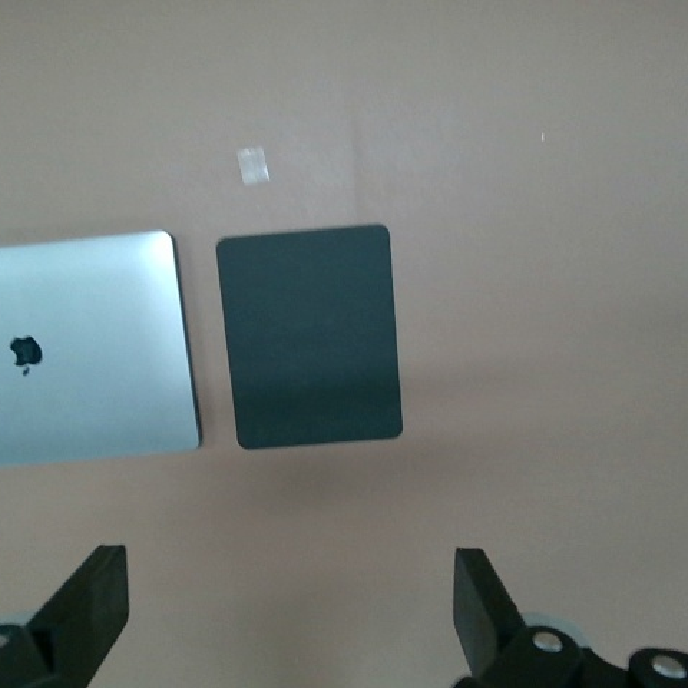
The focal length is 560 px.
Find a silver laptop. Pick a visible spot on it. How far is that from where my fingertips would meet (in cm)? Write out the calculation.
Where the fingertips would meet: at (292, 560), depth ≈ 16.4 cm
Silver laptop: at (40, 351), depth ≈ 53.2 cm
Ahead = object depth - fingertip depth = 53.2 - 16.4 = 36.8 cm
Right of the fingertips ≈ -26.5 cm
Down from the fingertips ≈ -6.1 cm
Distance = sqrt(ahead^2 + right^2 + down^2) = sqrt(36.8^2 + (-26.5)^2 + (-6.1)^2) = 45.8 cm
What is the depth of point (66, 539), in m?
0.572
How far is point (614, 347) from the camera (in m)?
0.530
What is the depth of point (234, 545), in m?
0.570
